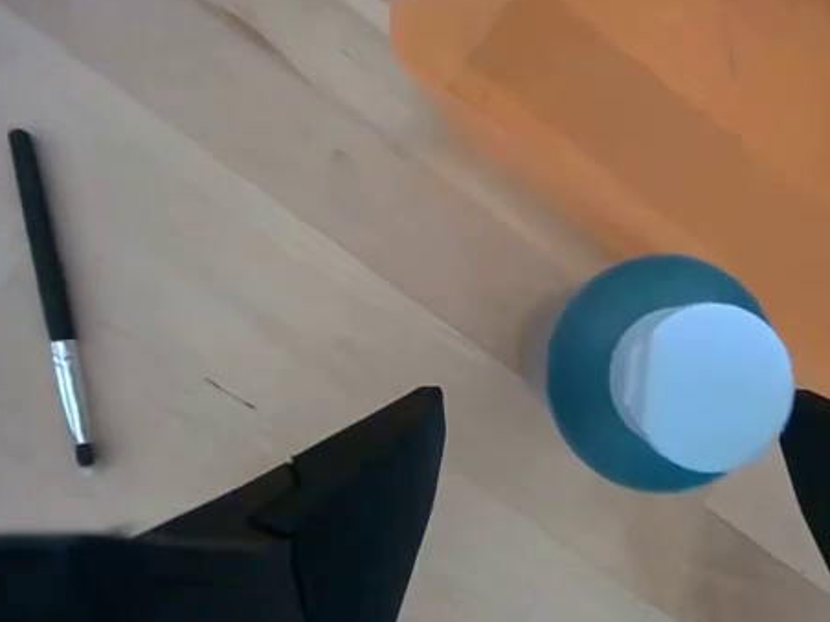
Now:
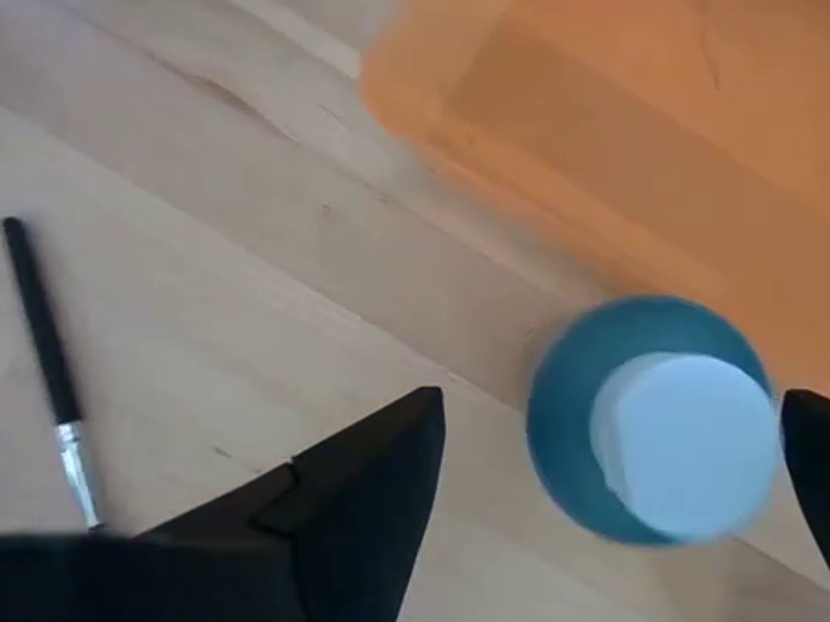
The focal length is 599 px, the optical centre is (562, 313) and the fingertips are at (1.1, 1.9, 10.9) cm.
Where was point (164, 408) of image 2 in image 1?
[160, 334]
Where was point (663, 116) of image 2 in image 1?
[679, 96]
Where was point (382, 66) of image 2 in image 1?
[410, 20]
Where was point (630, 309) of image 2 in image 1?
[646, 267]
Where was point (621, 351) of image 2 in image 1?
[639, 306]
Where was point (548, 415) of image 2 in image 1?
[561, 368]
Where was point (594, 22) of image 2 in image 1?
out of view
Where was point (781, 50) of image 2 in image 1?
[798, 44]
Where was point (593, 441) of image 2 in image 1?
[612, 390]
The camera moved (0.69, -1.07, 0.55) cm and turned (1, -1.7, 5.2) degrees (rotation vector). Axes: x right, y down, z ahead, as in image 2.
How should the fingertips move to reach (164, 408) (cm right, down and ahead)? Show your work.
In image 1: (160, 334)
Lens distortion: small
Corrected for the turn = (160, 334) rotated by (-1, 1.7, -5.2) degrees = (189, 379)
Shift in y = 379 - 408 = -29 px
Pixels from centre = 379 - 313 = 66 px
Depth = (focal length × move down - pixels from centre × move ahead) / shift = (599 × (-1.07) - 66 × 0.55) / (-29) = (-640.93 - 36.3) / (-29) = -677.23 / (-29) = 23.4 cm
Right of the camera ≈ -15.8 cm
Down from the camera ≈ 3.7 cm
From the fingertips = (right, down, depth) - fingertips = (-15.8, 3.7, 23.4) - (1.1, 1.9, 10.9) = (-16.9, 1.8, 12.5) cm
If I closed now, would that point be between the fingertips? no
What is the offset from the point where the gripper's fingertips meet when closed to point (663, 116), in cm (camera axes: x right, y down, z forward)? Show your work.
In image 1: (679, 96)
Lens distortion: small
Corrected for the turn = (679, 96) rotated by (-1, 1.7, -5.2) degrees = (677, 96)
Shift in y = 96 - 116 = -20 px
Pixels from centre = 96 - 313 = -217 px
Depth = (focal length × move down - pixels from centre × move ahead) / shift = (599 × (-1.07) - (-217) × 0.55) / (-20) = (-640.93 - (-119.35)) / (-20) = -521.58 / (-20) = 26.1 cm
Right of the camera = (x - centre x) × depth / focal length = (663 - 562) × 26.1 / 599 = 4.4 cm
Down from the camera = (y - centre y) × depth / focal length = (116 - 313) × 26.1 / 599 = -8.6 cm
From the fingertips = (right, down, depth) - fingertips = (4.4, -8.6, 26.1) - (1.1, 1.9, 10.9) = (3.3, -10.5, 15.2) cm
If I closed now, would that point be between the fingertips? no
